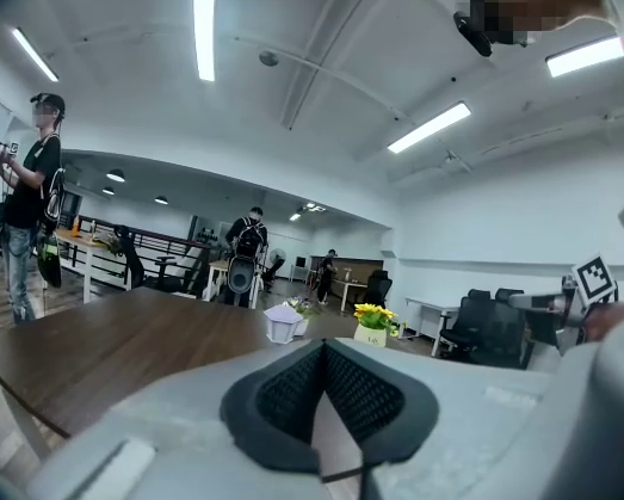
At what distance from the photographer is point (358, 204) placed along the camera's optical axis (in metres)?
3.352

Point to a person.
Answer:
(29, 205)

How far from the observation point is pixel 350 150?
327.6 cm

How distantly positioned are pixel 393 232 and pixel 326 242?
2.309 m

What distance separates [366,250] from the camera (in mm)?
4593

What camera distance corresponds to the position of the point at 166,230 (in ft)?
14.152

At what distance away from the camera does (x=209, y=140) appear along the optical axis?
8.079 feet

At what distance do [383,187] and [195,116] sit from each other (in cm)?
388.0

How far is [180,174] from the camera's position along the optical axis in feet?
13.633

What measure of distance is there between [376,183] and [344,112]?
63.57 inches

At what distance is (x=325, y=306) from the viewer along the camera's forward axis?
4.399 meters

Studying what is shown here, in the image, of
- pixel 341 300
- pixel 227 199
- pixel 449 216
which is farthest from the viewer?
pixel 341 300

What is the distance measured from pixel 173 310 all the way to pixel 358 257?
4659mm

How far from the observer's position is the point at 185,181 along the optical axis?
4.231m

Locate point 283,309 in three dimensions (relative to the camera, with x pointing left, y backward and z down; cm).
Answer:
(6.0, -36.1, 12.4)

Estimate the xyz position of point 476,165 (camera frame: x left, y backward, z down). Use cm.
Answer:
(-263.3, -207.8, -135.4)

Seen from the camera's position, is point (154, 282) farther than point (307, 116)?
No
